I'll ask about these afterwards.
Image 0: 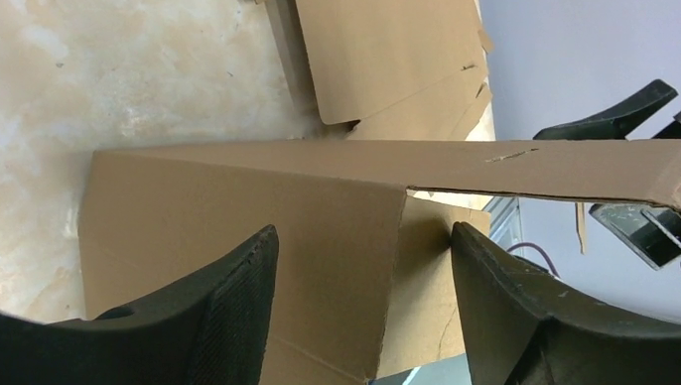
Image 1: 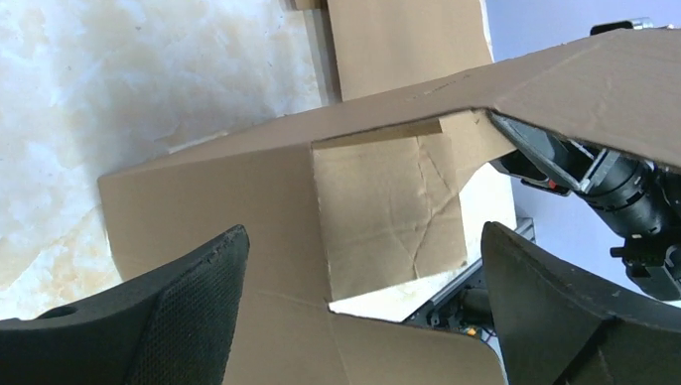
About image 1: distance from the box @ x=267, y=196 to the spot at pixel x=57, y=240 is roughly 0.235 m
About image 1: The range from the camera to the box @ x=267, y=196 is 0.171 m.
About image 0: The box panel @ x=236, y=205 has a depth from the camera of 0.188 m.
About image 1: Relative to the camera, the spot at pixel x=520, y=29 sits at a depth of 0.795 m.
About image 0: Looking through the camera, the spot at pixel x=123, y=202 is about 0.266 m away.
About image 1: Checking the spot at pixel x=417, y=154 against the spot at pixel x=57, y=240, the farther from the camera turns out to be the spot at pixel x=57, y=240.
